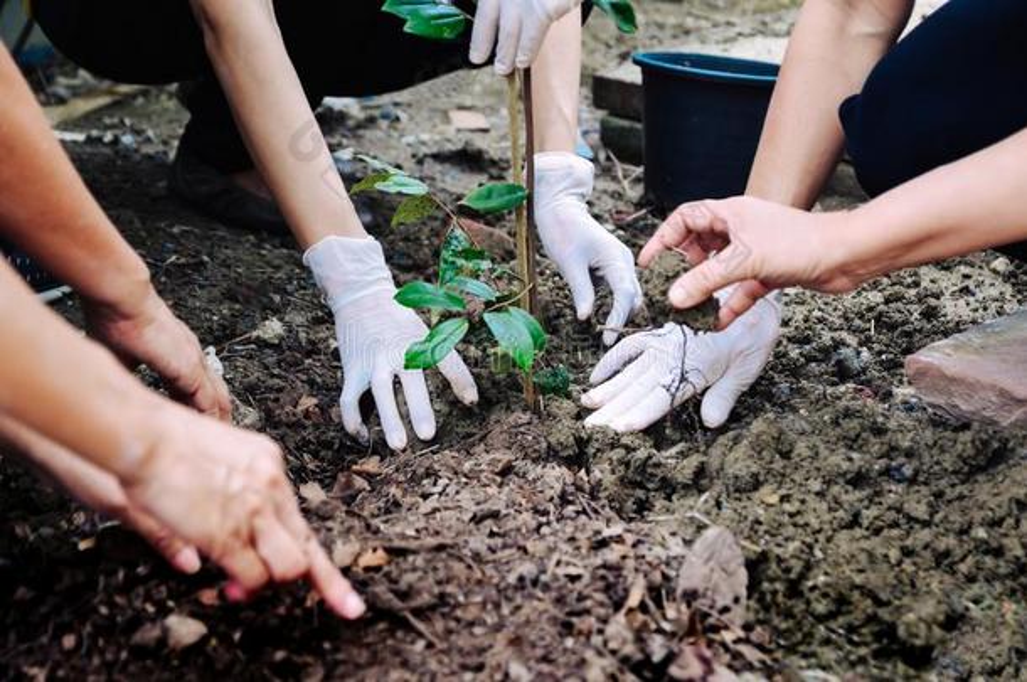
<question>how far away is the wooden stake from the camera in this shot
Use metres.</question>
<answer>around 1.26 m</answer>
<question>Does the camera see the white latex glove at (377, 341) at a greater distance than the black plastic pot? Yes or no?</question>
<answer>no</answer>
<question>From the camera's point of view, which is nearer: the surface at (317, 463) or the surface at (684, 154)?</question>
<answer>the surface at (317, 463)</answer>
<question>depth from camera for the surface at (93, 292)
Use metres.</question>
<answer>around 1.14 m</answer>
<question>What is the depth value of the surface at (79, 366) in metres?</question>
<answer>around 0.93 m</answer>
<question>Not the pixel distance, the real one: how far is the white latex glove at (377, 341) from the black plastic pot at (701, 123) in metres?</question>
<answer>around 0.52 m</answer>
